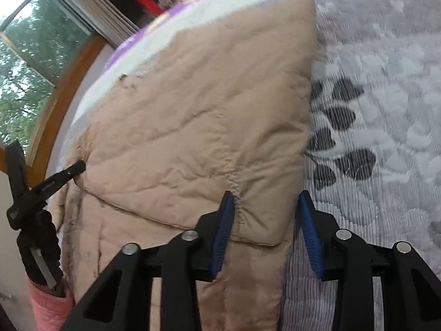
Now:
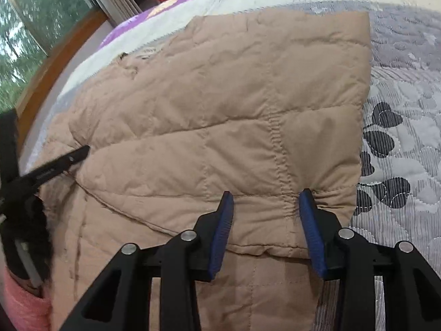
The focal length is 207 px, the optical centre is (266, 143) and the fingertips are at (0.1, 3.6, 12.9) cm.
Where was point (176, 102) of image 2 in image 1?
[161, 113]
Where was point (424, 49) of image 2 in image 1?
[391, 18]
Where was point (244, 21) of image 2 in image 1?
[216, 28]
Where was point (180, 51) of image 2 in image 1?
[167, 65]
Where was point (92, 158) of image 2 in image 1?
[97, 169]
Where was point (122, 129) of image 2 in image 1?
[124, 142]
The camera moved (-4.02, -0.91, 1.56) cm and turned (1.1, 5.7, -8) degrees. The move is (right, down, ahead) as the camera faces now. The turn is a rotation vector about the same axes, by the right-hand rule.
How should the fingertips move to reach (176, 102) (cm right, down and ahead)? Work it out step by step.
In image 1: (161, 113)
Lens distortion: too large to triangulate
Depth ≈ 15.9 cm
Right of the camera ≈ -7.6 cm
Down from the camera ≈ -3.4 cm
Offset = (right, down, depth) - fingertips = (-7.6, -3.4, 15.9) - (0.1, 3.6, 12.9) = (-7.7, -7.0, 3.0) cm
Would the fingertips close on that exact spot? no
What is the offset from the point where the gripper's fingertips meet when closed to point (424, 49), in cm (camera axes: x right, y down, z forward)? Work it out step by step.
In image 1: (391, 18)
Lens distortion: too large to triangulate
Depth ≈ 16.0 cm
Right of the camera ≈ 17.4 cm
Down from the camera ≈ -10.3 cm
Offset = (right, down, depth) - fingertips = (17.4, -10.3, 16.0) - (0.1, 3.6, 12.9) = (17.3, -13.9, 3.1) cm
Would the fingertips close on that exact spot? no
